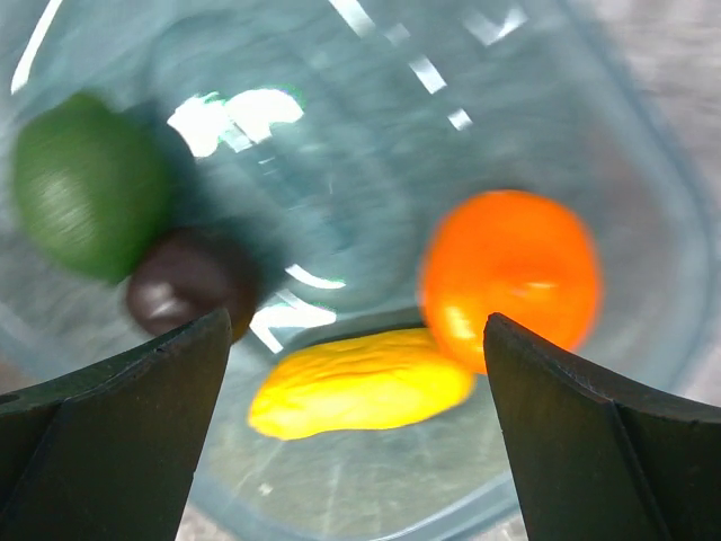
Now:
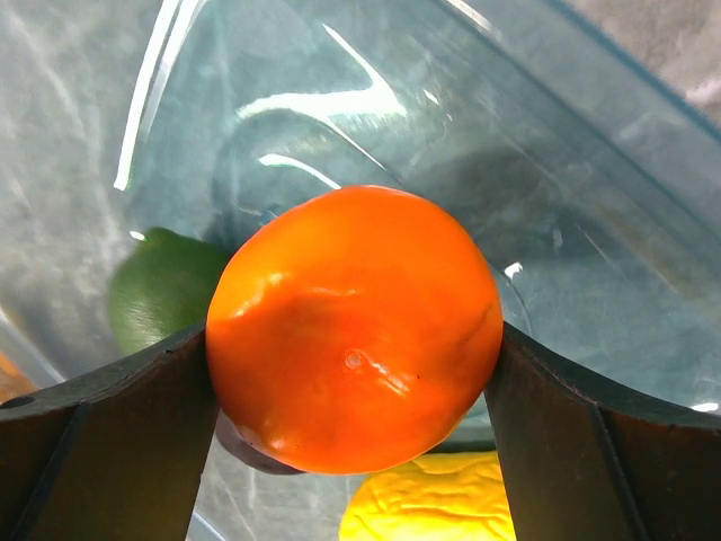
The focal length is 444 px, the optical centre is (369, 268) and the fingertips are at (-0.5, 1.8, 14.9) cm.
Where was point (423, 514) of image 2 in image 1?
[335, 378]
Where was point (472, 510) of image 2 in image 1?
[379, 365]
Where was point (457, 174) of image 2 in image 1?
[383, 80]
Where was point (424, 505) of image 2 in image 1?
[336, 371]
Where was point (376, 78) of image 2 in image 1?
out of view
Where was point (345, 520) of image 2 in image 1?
[256, 402]
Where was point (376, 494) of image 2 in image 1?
[289, 373]
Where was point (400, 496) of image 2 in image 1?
[314, 369]
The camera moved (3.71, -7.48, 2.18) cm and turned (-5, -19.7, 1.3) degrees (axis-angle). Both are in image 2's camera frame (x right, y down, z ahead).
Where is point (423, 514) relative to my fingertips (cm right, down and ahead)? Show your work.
In image 1: (335, 378)
Lens distortion: small
Without the rotation = (335, 378) rotated by (5, 19.7, -1.3) degrees = (492, 339)
Parallax in y = 339 - 514 = -175 px
Pixels from centre = 339 - 268 = 71 px
Depth = (focal length · move down - pixels from centre · move ahead) / parallax = (444 · (-7.48) - 71 · 2.18) / (-175) = (-3321.12 - 154.78) / (-175) = -3475.9 / (-175) = 19.9 cm
Right of the camera = (x - centre x) · depth / focal length = (423 - 369) · 19.9 / 444 = 2.4 cm
Down from the camera = (y - centre y) · depth / focal length = (514 - 268) · 19.9 / 444 = 11.0 cm
From the fingertips = (right, down, depth) - fingertips = (2.4, 11.0, 19.9) - (-0.5, 1.8, 14.9) = (2.9, 9.2, 5.0) cm
Between the fingers? no
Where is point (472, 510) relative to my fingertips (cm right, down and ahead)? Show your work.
In image 1: (379, 365)
Lens distortion: small
Without the rotation = (379, 365) rotated by (5, 19.7, -1.3) degrees = (540, 328)
Parallax in y = 328 - 510 = -182 px
Pixels from centre = 328 - 268 = 60 px
Depth = (focal length · move down - pixels from centre · move ahead) / parallax = (444 · (-7.48) - 60 · 2.18) / (-182) = (-3321.12 - 130.8) / (-182) = -3451.92 / (-182) = 19.0 cm
Right of the camera ≈ 4.5 cm
Down from the camera ≈ 10.5 cm
From the fingertips = (right, down, depth) - fingertips = (4.5, 10.5, 19.0) - (-0.5, 1.8, 14.9) = (5.0, 8.7, 4.1) cm
Between the fingers? no
